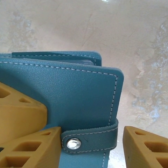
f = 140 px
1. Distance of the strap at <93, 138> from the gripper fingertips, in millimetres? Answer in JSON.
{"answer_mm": 9}
